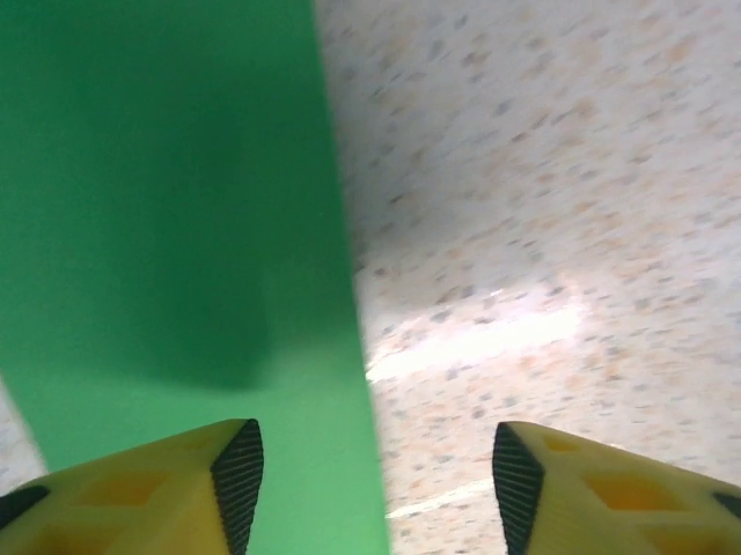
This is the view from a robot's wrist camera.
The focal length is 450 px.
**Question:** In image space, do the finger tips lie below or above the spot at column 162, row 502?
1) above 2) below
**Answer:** 1

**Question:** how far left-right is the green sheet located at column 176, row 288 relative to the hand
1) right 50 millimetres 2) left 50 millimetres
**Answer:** 2

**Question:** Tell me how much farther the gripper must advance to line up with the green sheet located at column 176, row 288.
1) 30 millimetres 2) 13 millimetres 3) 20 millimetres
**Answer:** 1

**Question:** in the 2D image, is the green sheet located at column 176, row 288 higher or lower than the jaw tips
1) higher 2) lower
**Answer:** 1

